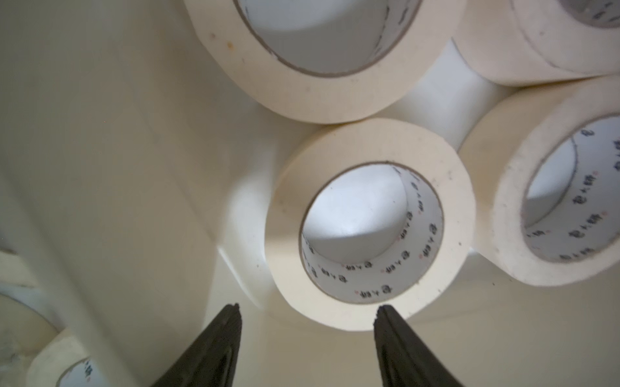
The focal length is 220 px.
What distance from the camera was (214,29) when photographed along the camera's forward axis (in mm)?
84

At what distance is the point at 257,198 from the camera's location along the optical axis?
143mm

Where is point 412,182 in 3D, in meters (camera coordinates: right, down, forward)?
(0.062, -0.006, 0.133)

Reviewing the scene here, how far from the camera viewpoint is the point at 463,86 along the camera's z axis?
0.436ft

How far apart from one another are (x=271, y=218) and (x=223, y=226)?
0.053 meters

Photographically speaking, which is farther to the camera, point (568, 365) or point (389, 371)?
point (568, 365)

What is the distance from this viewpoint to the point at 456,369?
0.141m

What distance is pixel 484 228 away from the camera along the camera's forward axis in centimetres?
12.5

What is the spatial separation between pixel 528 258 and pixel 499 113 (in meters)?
0.082

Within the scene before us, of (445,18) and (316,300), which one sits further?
(316,300)

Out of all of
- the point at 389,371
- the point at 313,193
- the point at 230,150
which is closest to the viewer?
the point at 389,371

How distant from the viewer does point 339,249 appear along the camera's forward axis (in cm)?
16.0

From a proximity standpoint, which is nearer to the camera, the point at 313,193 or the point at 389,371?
the point at 389,371

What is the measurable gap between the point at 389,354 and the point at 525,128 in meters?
0.122

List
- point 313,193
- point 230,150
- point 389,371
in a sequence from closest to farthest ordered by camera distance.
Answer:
1. point 389,371
2. point 313,193
3. point 230,150

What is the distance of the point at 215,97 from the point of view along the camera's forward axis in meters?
0.123

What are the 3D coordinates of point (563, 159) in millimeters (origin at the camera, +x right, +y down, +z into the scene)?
(175, -22, 151)

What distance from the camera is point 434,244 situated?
12.7cm

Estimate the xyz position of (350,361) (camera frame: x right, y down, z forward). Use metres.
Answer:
(0.027, 0.106, 0.147)

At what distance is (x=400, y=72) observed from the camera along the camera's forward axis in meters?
0.096

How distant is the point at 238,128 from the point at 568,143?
21.6cm

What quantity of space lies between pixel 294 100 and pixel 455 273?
128 mm

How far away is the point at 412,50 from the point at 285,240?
0.330ft
